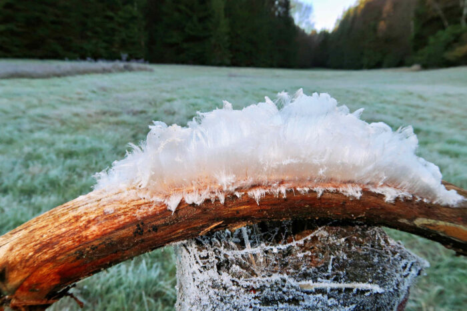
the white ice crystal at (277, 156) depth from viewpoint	10.8 cm
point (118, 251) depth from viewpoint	10.3 cm
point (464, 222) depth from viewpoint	10.3 cm
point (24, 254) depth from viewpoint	9.8 cm
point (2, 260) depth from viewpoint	9.8 cm
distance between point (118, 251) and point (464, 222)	12.7 cm
